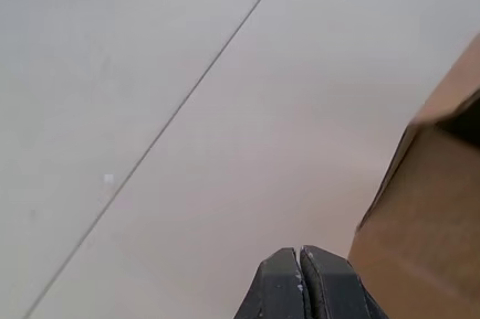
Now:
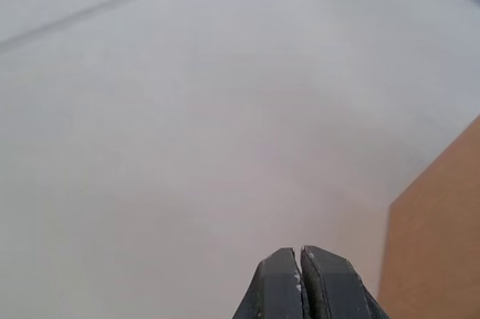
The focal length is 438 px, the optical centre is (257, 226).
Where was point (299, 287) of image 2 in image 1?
on the gripper
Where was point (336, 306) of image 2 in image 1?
on the gripper
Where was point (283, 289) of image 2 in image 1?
on the gripper
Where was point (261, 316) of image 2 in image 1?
on the gripper
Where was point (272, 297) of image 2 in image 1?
on the gripper
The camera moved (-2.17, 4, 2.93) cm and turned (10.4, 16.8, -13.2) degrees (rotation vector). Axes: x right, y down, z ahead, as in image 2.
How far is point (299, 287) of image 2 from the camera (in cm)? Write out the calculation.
In image 1: it moves with the camera, so can't triangulate
Estimated depth: about 7.4 cm
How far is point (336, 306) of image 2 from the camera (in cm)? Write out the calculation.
In image 1: it moves with the camera, so can't triangulate
Estimated depth: about 7.0 cm
